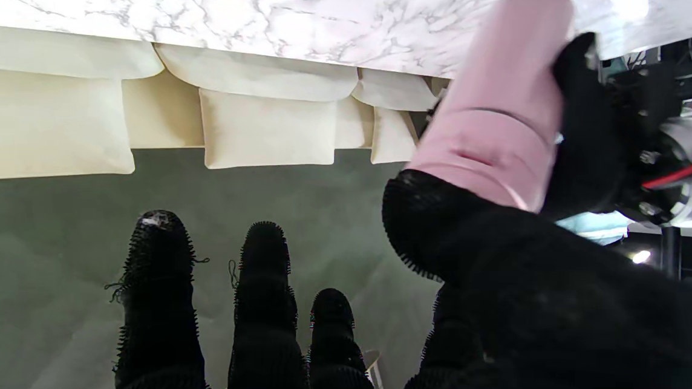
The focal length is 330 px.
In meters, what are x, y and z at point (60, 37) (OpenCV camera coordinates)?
(-0.398, -0.219, 0.447)

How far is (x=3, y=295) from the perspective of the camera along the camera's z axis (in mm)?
411

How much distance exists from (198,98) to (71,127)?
0.204m

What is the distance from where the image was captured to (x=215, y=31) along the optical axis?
425mm

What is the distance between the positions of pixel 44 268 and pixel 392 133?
2.554 feet

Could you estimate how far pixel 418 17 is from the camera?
45.4 cm

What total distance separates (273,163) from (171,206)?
225 mm

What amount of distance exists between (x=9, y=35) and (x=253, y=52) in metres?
0.307

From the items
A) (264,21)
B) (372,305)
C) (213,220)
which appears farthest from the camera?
(372,305)

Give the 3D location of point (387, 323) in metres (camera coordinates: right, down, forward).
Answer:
(0.118, 0.372, 0.942)

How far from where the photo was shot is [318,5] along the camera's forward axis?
0.394m

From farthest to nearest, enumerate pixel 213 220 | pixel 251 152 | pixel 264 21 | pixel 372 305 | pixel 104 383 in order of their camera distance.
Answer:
pixel 372 305, pixel 251 152, pixel 213 220, pixel 104 383, pixel 264 21

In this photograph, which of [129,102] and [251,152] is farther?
[251,152]

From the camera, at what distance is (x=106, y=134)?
50.6cm

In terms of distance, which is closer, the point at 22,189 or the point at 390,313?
the point at 22,189

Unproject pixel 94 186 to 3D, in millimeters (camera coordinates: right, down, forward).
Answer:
(-387, -12, 493)

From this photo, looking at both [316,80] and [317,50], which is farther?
[316,80]

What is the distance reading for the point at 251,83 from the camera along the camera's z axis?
656 mm

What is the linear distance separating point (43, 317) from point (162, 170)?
270mm

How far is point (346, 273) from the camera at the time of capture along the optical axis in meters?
0.853

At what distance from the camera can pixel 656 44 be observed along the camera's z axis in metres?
0.694

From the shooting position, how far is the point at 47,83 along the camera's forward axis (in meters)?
0.454

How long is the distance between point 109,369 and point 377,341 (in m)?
0.635
